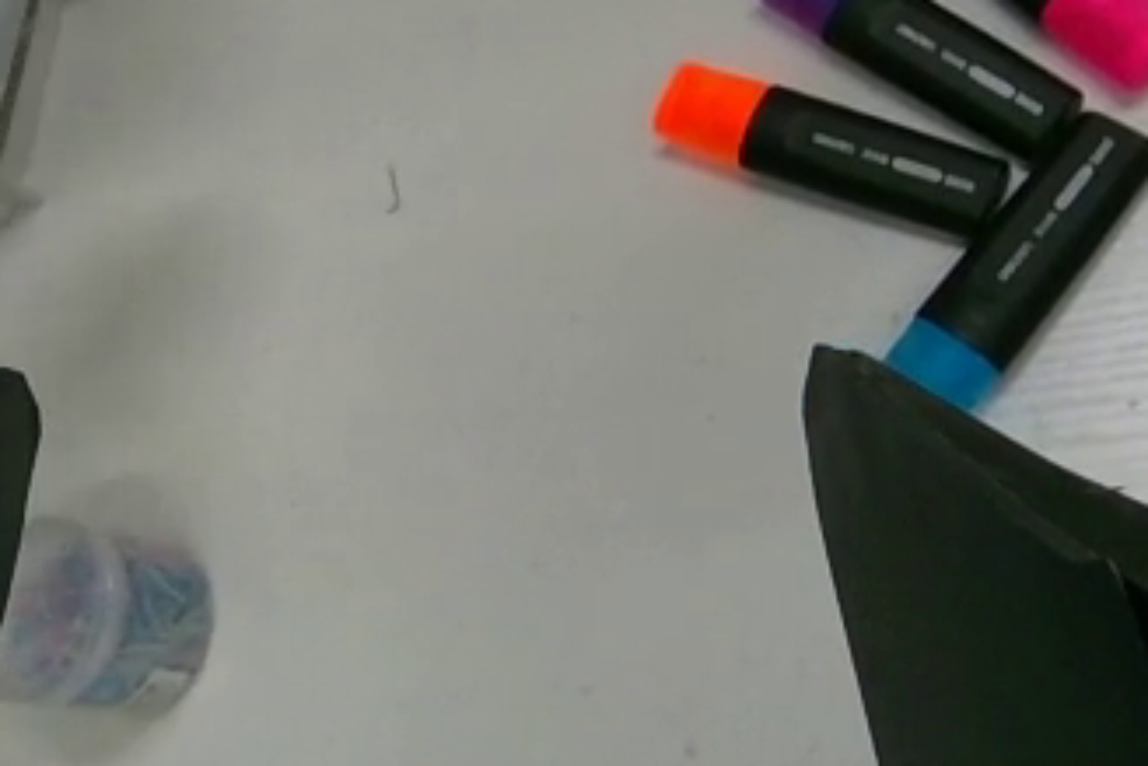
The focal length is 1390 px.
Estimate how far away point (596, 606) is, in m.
0.394
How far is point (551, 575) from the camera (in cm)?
40.5
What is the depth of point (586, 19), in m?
0.474
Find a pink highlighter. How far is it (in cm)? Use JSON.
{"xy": [1100, 8], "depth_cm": 37.0}
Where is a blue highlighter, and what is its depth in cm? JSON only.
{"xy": [1023, 267], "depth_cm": 35.7}
